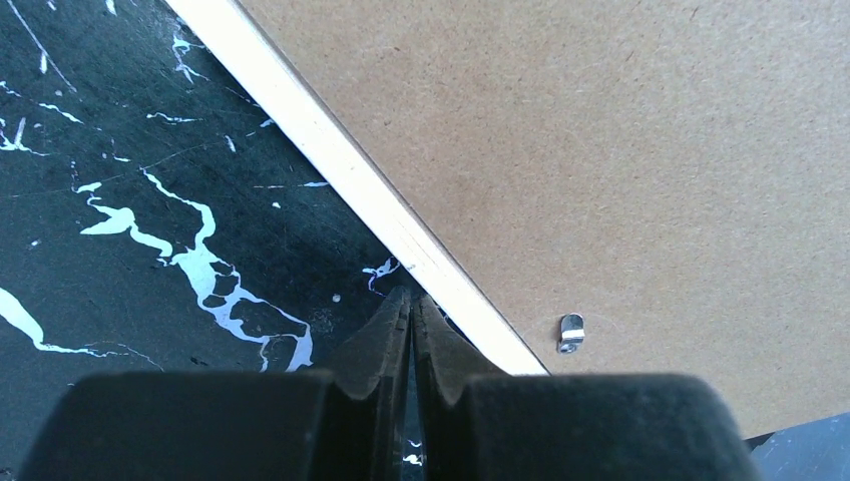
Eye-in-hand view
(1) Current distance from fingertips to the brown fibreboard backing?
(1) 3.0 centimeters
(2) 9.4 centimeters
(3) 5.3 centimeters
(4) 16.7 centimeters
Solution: 2
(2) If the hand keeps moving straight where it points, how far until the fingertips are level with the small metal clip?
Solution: 1.8 centimeters
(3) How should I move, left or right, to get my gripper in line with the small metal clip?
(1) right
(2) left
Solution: 1
